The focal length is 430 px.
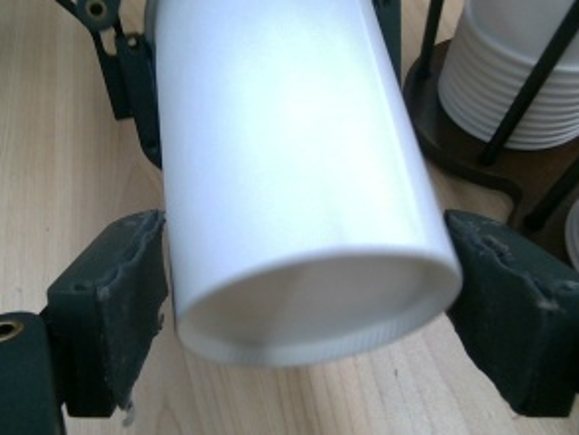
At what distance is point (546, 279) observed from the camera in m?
0.070

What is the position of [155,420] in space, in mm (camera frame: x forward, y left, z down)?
(169, 54, 81)

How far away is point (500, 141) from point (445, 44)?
8.7cm

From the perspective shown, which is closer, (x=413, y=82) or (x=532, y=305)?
(x=532, y=305)

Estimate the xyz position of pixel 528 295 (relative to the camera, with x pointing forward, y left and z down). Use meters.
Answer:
(0.070, -0.038, 0.012)

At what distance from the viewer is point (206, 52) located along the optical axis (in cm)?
9.9

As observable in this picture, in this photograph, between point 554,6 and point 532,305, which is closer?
point 532,305

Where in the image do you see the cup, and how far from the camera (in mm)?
[297,194], 69 mm

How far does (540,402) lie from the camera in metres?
0.071

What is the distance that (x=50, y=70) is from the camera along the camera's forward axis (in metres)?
0.280

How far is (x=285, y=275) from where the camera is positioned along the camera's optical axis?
0.072 metres

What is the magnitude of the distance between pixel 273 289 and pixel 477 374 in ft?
0.425

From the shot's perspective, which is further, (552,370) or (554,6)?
(554,6)

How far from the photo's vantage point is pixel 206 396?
6.84 inches

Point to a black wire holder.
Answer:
(453, 143)

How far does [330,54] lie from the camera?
0.261ft

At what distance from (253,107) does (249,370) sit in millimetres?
124

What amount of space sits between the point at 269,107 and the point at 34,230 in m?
0.189

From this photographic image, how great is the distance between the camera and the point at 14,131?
253mm
